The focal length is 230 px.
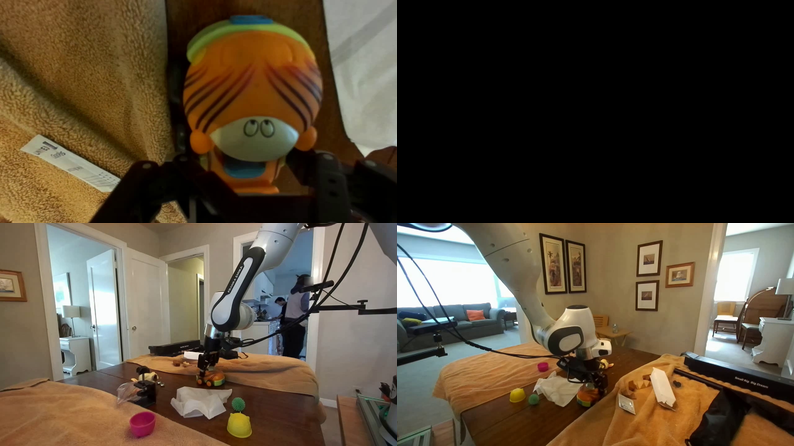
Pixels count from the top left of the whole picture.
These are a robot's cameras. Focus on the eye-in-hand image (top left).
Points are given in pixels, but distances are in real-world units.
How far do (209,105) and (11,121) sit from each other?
13.6 centimetres

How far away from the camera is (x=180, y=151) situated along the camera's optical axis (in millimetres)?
164

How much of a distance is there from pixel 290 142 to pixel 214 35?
72 mm

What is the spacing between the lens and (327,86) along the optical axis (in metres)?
0.171

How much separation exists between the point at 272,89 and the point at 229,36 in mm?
36

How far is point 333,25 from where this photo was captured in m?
0.145

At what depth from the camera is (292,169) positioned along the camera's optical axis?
0.482ft

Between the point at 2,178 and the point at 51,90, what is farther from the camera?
the point at 2,178

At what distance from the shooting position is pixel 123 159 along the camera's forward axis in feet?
0.590

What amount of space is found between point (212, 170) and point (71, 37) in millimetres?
120

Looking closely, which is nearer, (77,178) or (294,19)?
(294,19)

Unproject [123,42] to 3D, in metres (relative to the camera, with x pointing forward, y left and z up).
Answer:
(0.134, 0.045, 0.042)

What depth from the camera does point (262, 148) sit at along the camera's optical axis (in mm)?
120

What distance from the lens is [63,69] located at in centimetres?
15.1

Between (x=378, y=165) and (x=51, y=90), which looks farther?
(x=51, y=90)

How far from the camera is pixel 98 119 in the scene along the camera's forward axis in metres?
0.174

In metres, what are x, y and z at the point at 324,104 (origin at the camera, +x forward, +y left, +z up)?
(0.180, -0.098, 0.007)
